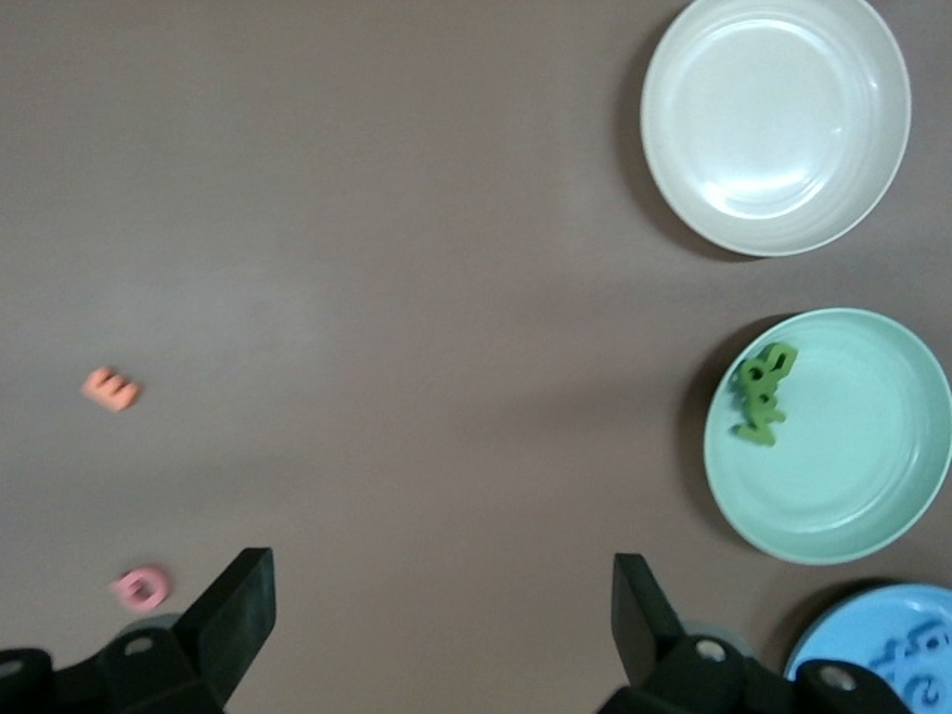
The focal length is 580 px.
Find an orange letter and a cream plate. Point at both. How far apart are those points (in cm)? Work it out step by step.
Orange letter: at (112, 390), depth ≈ 42.6 cm
Cream plate: at (774, 121), depth ≈ 43.1 cm
Gap across the image ≈ 53.6 cm
Depth gap = 43.1 - 42.6 = 0.5 cm
Straight-line distance = √(gap across the image² + depth gap²) = √(53.6² + 0.5²) = 53.6 cm
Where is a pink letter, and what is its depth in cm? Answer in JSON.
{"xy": [142, 588], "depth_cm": 44.4}
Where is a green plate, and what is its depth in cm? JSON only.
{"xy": [856, 463], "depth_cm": 46.0}
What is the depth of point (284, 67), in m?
0.412
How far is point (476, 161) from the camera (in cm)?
42.6
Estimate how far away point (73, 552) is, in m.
0.439
